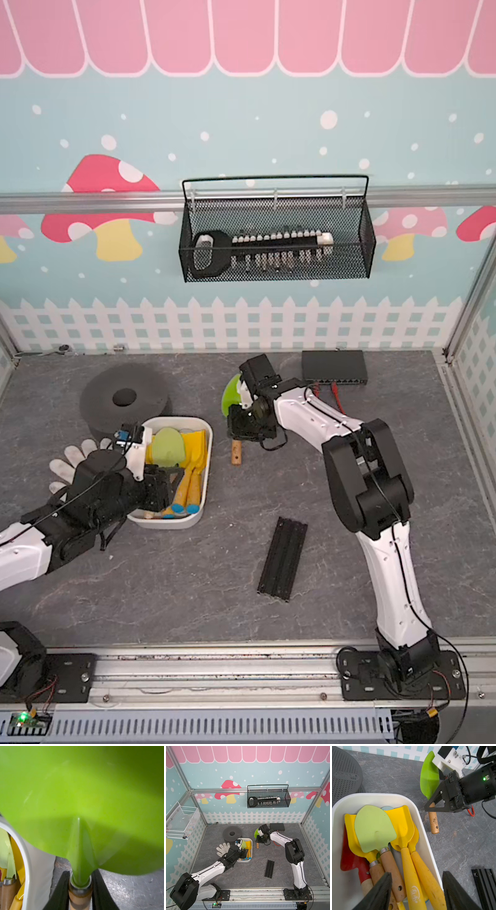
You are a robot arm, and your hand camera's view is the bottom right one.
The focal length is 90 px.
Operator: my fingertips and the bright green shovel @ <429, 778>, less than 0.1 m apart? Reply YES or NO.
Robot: NO
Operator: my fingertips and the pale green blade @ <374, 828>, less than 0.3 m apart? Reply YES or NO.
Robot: YES
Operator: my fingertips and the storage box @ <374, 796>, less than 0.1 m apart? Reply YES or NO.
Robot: NO
